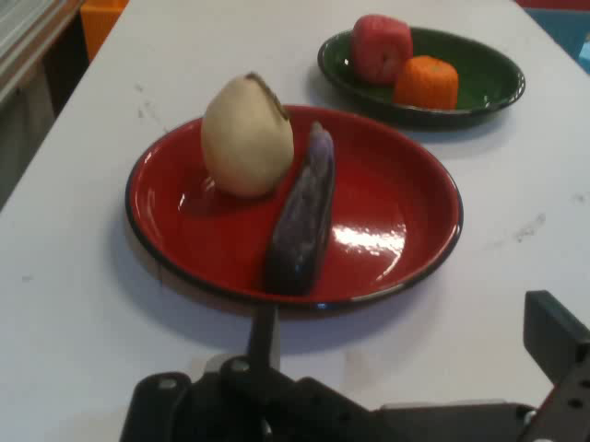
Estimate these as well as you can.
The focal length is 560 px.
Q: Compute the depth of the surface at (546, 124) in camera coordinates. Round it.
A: ~0.59m
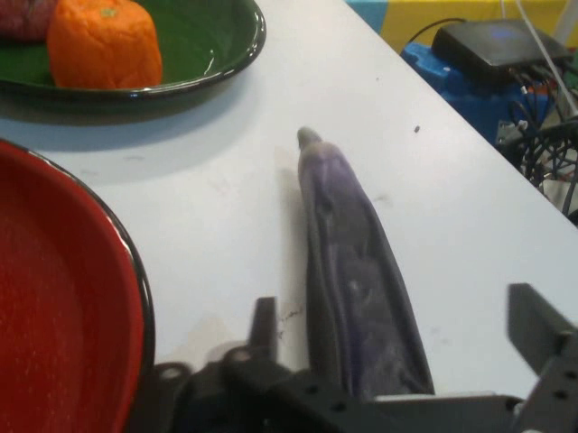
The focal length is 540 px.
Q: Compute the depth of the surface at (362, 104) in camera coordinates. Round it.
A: ~0.39m
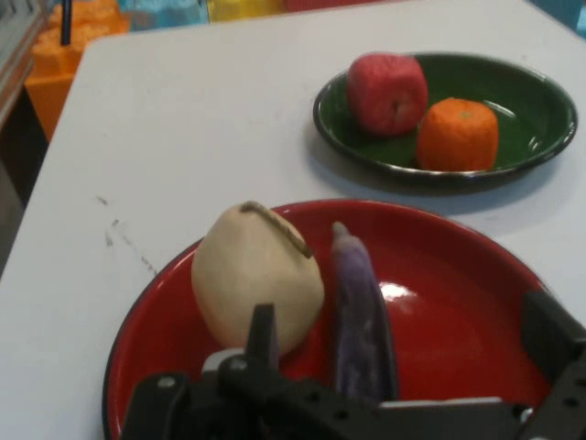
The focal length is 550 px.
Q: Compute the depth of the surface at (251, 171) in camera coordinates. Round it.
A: ~0.48m
